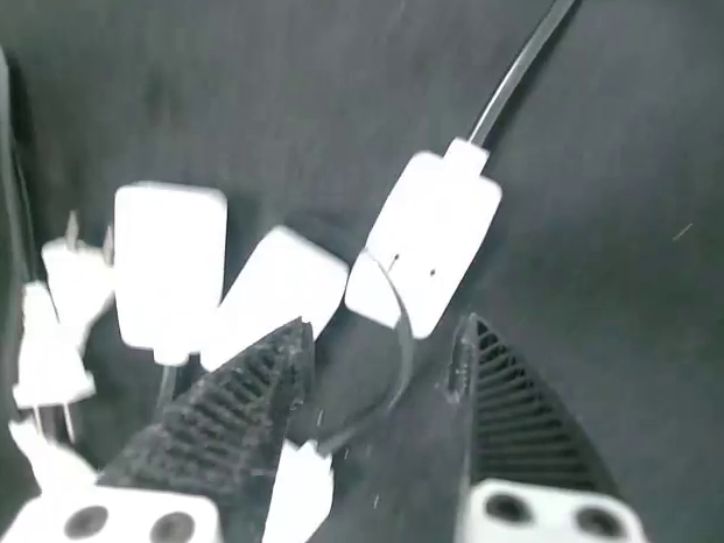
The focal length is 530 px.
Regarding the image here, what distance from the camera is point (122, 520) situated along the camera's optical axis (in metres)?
0.072

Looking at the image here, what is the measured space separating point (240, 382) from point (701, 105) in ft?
0.515

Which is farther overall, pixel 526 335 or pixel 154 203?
pixel 526 335

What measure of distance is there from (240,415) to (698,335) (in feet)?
0.525

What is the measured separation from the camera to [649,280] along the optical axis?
17.7cm

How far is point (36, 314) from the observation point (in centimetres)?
18.2

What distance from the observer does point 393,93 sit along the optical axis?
16.4cm

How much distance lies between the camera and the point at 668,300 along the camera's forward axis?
179mm

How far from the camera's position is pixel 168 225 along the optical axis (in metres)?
0.161

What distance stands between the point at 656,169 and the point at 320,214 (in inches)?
4.21

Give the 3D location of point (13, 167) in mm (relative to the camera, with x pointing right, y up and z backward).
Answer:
(-115, 35, -173)

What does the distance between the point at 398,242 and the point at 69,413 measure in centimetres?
14.0

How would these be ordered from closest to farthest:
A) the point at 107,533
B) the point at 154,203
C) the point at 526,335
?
the point at 107,533 → the point at 154,203 → the point at 526,335

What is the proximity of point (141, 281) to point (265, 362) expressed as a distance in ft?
0.242

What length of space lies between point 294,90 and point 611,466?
0.568ft

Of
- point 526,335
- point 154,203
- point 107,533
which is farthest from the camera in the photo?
point 526,335

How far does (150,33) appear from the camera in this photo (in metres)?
0.161

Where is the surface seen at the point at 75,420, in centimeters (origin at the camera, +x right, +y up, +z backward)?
(-10.7, -5.6, -19.8)

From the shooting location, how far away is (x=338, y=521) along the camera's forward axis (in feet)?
0.680

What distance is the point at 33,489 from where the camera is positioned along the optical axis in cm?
20.7

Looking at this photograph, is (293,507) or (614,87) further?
(293,507)

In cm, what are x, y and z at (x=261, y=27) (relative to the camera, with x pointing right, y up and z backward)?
(-3.0, 7.4, -16.0)

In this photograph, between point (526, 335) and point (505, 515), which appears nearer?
point (505, 515)
